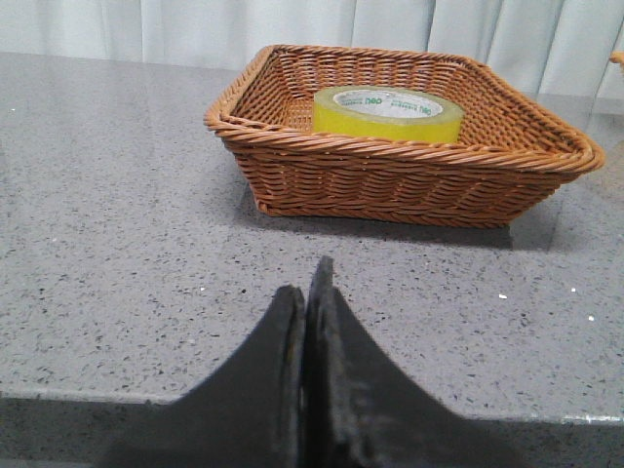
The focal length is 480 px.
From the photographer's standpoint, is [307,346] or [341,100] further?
[341,100]

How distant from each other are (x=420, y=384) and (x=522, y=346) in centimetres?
6.0

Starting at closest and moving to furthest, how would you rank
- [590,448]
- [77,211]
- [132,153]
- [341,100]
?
[590,448]
[77,211]
[341,100]
[132,153]

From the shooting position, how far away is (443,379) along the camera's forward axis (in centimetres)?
20.2

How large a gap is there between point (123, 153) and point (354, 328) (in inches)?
14.22

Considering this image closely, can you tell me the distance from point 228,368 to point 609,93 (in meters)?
0.870

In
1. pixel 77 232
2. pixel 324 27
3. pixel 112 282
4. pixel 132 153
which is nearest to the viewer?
pixel 112 282

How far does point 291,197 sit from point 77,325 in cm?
14.2

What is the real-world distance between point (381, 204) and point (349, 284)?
6.9 centimetres

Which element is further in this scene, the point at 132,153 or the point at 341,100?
the point at 132,153

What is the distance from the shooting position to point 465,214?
0.309 metres

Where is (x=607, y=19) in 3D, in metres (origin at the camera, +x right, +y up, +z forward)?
(0.432, 0.283, 0.704)

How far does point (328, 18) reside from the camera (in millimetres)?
710

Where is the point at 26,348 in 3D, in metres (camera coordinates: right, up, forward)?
(-0.119, -0.057, 0.201)

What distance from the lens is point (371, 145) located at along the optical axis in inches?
10.36

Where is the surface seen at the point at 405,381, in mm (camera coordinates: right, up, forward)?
(14, -25, 71)

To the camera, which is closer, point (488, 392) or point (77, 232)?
point (488, 392)

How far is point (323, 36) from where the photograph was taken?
724 mm

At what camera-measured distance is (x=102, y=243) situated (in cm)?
27.7

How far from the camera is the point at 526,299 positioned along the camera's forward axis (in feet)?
0.844

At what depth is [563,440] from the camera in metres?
0.190

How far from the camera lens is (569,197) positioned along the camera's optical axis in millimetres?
388

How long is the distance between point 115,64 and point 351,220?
21.75 inches
